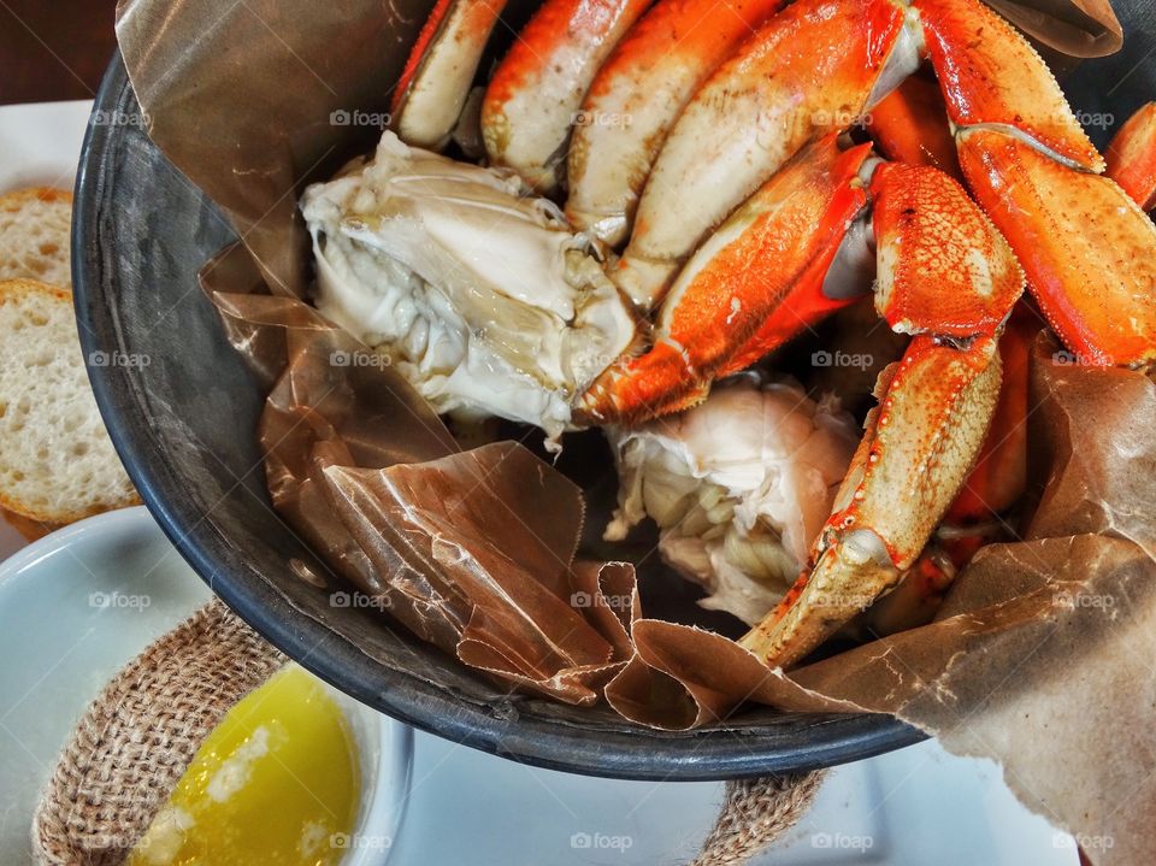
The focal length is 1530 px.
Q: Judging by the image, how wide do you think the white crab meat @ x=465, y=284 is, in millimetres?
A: 59 millimetres
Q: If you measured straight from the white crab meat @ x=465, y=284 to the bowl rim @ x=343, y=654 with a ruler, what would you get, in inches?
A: 4.5 inches
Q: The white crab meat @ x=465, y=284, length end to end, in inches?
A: 3.6 inches
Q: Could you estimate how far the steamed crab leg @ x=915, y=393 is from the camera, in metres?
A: 0.357 metres
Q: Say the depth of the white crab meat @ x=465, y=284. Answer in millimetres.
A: 407 millimetres
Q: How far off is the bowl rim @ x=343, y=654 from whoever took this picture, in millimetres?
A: 339 millimetres
